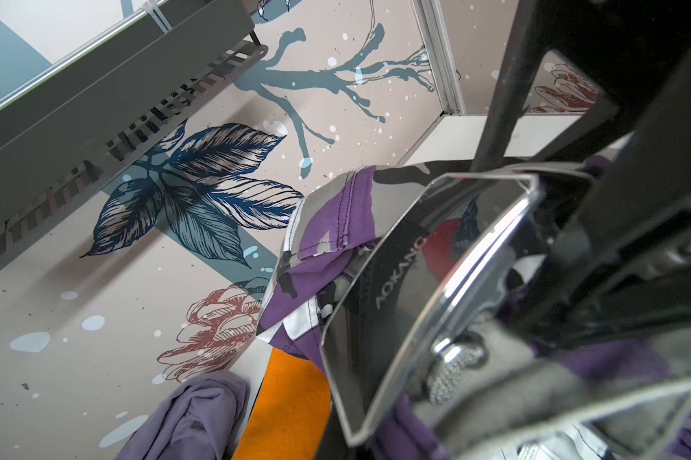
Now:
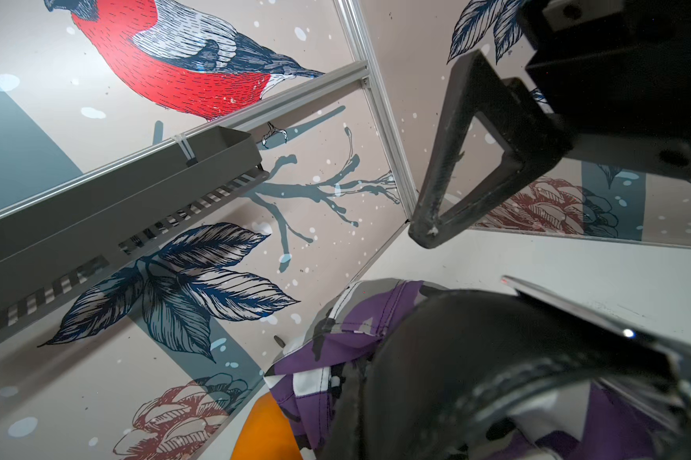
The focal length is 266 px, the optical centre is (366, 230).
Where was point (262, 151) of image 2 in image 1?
[260, 23]
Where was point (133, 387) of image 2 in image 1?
[179, 290]
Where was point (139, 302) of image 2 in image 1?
[163, 213]
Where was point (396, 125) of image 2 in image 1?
out of view
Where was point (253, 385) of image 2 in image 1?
hidden
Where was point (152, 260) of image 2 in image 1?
[164, 169]
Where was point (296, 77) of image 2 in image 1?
out of view
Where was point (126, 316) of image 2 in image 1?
[154, 227]
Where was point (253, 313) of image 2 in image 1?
[280, 222]
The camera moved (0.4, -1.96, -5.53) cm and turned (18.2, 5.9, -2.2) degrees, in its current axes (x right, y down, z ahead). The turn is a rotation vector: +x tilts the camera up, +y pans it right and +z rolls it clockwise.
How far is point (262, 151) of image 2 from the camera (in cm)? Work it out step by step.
In image 1: (260, 23)
Lens distortion: small, but non-square pixels can throw off triangulation
Estimated depth ≈ 54.0 cm
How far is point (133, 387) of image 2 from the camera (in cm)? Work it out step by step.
In image 1: (179, 290)
Lens distortion: small, but non-square pixels can throw off triangulation
Estimated depth ≈ 42.3 cm
